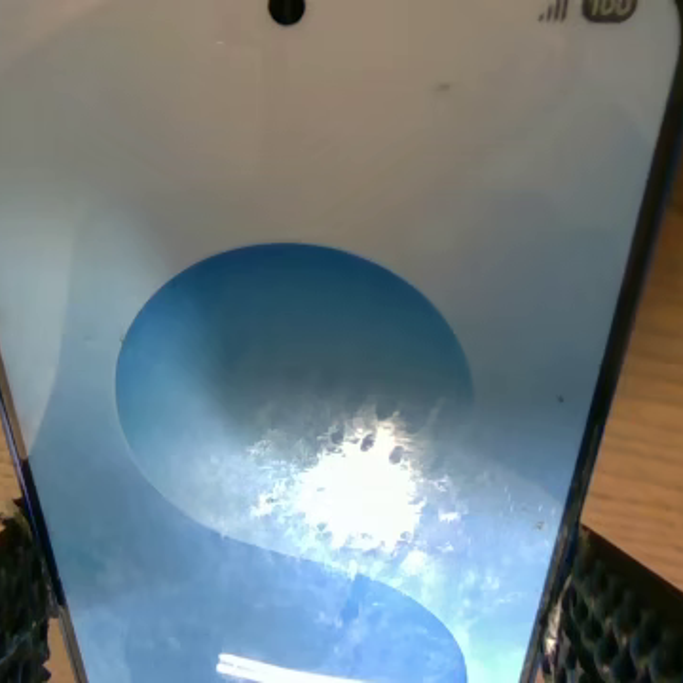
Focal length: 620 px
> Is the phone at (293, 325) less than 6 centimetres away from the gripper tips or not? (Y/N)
Y
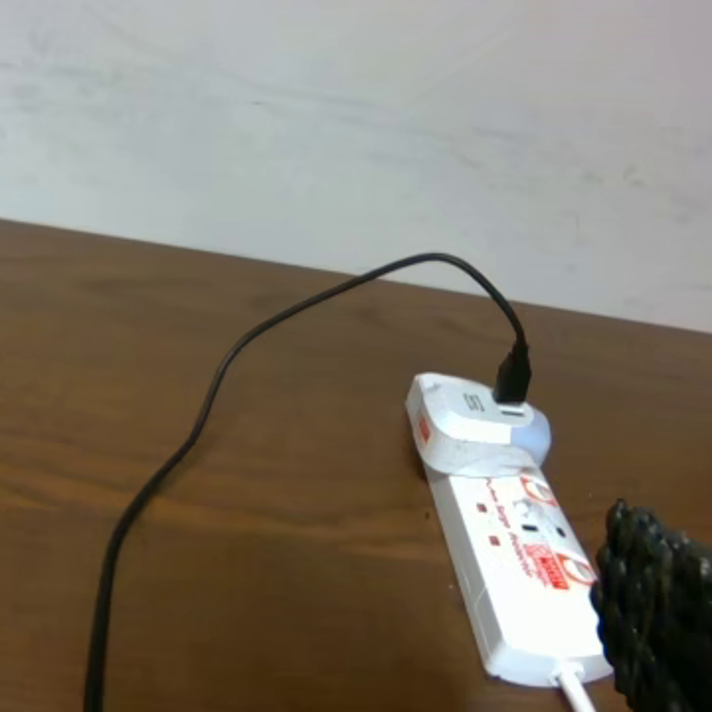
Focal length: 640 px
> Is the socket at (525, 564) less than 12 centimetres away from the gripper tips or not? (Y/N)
N
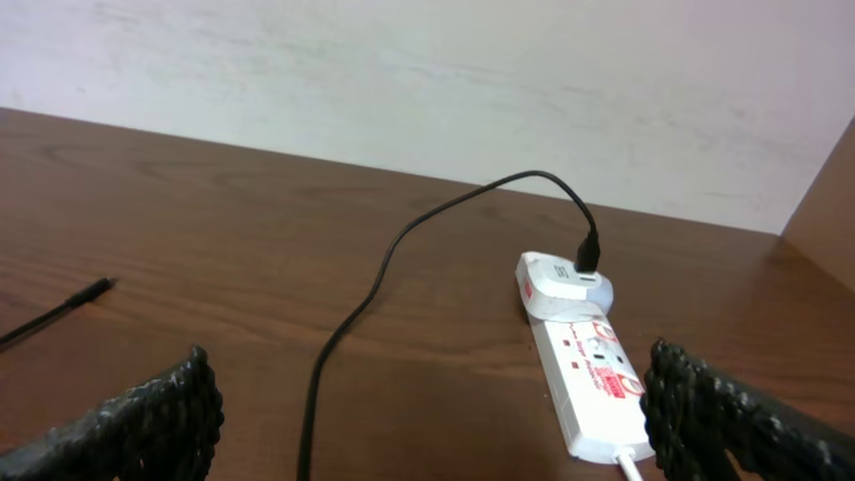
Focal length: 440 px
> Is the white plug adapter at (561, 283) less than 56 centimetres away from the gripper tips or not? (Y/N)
Y
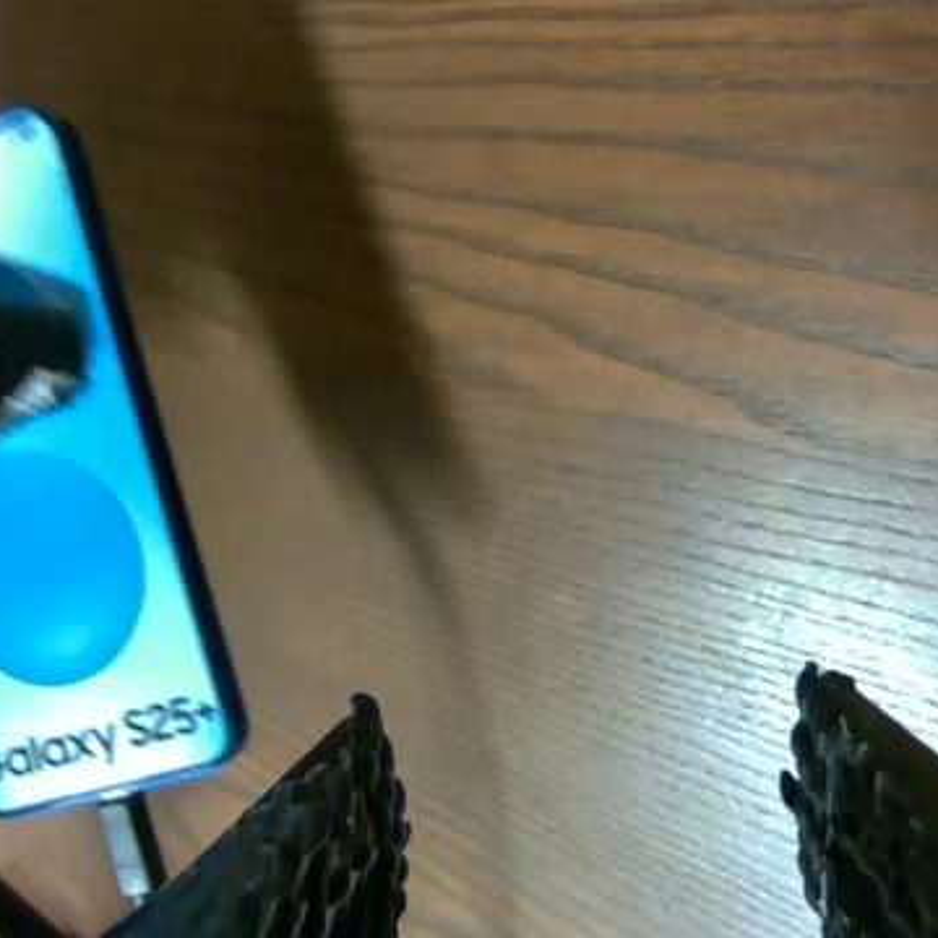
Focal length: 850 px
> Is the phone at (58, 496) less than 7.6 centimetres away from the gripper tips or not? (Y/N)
N
